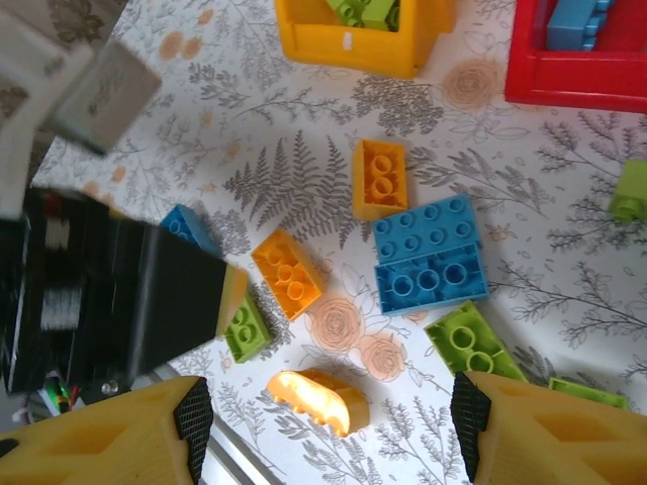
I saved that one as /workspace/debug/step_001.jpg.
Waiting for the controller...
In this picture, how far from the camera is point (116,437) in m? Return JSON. {"value_m": 0.066}
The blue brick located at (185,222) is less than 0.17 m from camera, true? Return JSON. {"value": false}
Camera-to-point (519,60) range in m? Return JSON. {"value_m": 0.220}
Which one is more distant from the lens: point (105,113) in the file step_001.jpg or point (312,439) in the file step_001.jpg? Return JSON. {"value": "point (312,439) in the file step_001.jpg"}
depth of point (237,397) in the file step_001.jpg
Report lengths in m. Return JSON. {"value_m": 0.303}
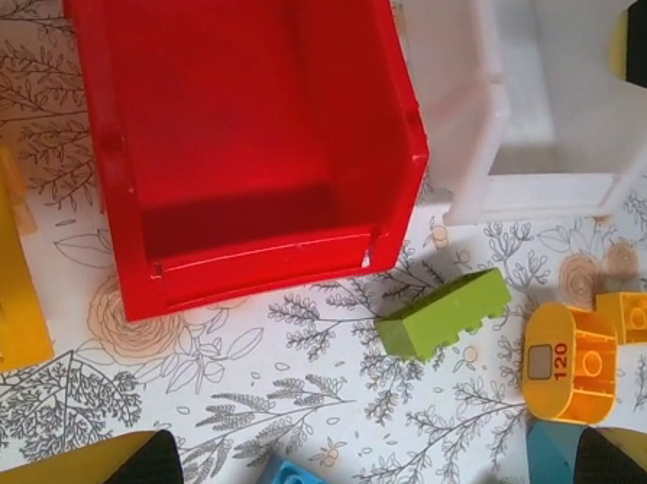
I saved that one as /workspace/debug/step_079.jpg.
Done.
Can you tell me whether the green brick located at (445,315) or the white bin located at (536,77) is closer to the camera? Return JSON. {"value": "green brick"}
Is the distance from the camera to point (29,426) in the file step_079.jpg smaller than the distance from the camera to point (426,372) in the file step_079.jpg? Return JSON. {"value": true}
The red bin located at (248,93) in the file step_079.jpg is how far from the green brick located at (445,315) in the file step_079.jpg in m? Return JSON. {"value_m": 0.146}
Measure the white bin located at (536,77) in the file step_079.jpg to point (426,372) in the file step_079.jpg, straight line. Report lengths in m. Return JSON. {"value_m": 0.205}
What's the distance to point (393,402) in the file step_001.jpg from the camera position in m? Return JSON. {"value_m": 0.249}
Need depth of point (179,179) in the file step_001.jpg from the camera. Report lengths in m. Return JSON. {"value_m": 0.396}
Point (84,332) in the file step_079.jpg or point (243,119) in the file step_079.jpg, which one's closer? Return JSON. {"value": "point (84,332) in the file step_079.jpg"}
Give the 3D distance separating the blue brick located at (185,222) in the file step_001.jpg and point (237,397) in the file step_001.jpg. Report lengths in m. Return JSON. {"value_m": 0.156}
